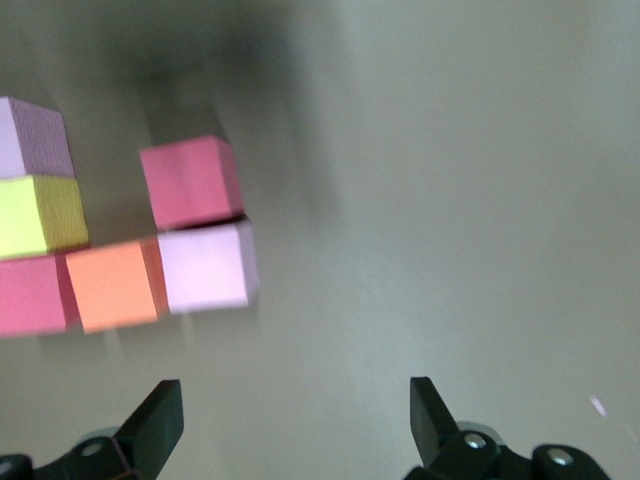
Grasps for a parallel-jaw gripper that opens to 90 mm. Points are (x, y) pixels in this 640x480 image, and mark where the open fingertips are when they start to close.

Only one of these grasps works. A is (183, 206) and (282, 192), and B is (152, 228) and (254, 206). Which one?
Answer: B

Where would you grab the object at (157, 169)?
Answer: [[157, 231], [255, 214]]

